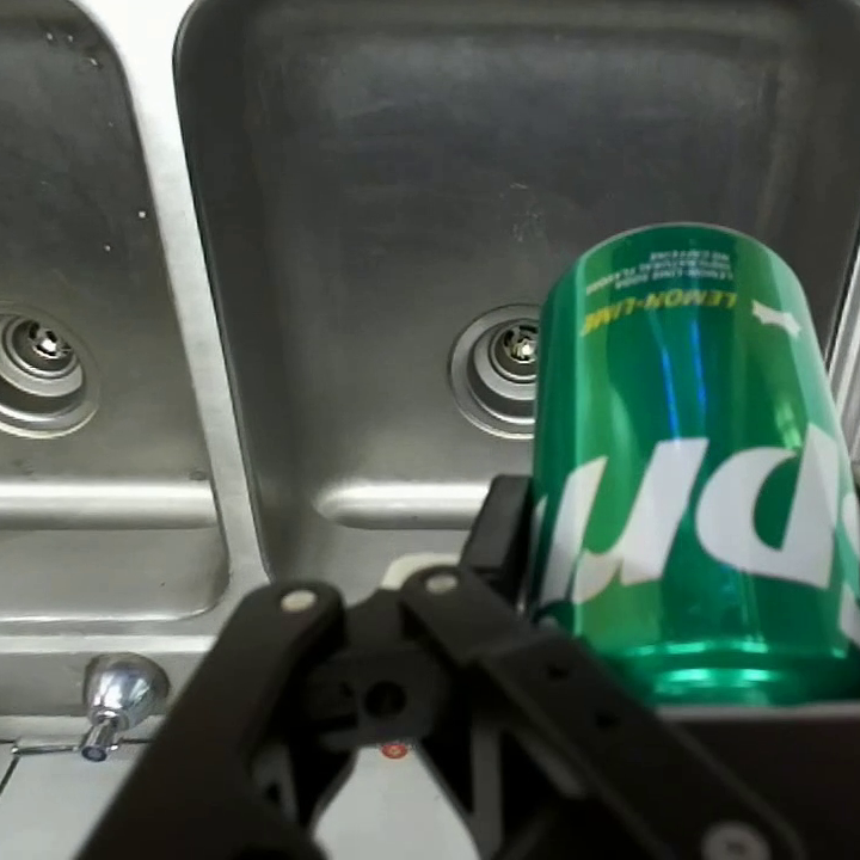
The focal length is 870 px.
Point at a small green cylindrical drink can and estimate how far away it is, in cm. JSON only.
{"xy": [704, 571], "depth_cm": 12.3}
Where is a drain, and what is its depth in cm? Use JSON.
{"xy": [18, 374], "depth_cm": 68.5}
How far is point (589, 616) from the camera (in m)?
0.127
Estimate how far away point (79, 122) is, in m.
0.553
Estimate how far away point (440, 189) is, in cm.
58.3
